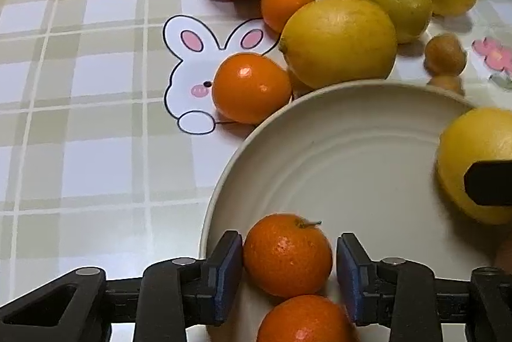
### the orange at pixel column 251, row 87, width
roughly 3.6 centimetres

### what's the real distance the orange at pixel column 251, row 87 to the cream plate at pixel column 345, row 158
Around 5.8 centimetres, point to point.

